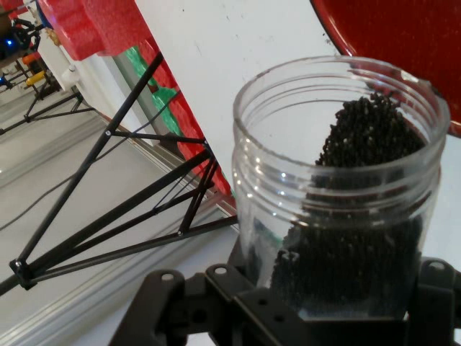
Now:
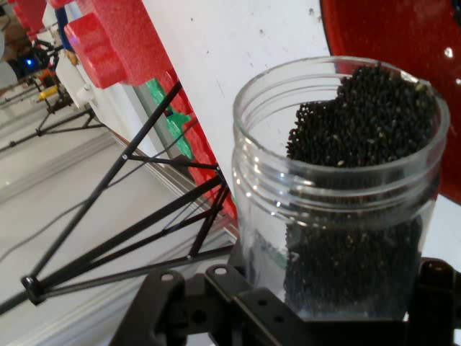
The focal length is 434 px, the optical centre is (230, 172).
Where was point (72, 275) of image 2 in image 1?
[63, 257]
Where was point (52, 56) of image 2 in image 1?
[33, 36]
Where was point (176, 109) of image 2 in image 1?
[161, 84]
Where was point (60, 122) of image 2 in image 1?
[48, 108]
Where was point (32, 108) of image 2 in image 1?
[21, 96]
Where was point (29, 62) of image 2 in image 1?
[9, 42]
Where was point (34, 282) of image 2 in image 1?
[22, 265]
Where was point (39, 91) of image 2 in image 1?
[27, 77]
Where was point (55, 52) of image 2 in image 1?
[35, 31]
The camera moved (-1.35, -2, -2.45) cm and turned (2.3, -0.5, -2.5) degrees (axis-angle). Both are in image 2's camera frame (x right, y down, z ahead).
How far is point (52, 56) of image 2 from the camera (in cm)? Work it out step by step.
Same point in image 1: (33, 36)
Lens distortion: small
Without the rotation = (33, 36) rotated by (-2.3, 0.5, 2.5) degrees = (46, 47)
Parallax in y = 47 - 56 = -9 px, too small to triangulate
Estimated depth ≈ 153.2 cm
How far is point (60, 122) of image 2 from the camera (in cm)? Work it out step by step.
Same point in image 1: (48, 108)
Lens distortion: small
Without the rotation = (48, 108) rotated by (-2.3, 0.5, 2.5) degrees = (56, 118)
Parallax in x = 56 - 60 = -4 px, too small to triangulate
Estimated depth ≈ 278.3 cm
